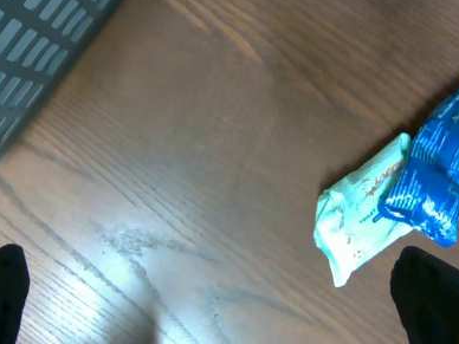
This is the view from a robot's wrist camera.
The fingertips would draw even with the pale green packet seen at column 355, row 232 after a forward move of eighteen centimetres.
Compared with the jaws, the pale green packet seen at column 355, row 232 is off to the right.
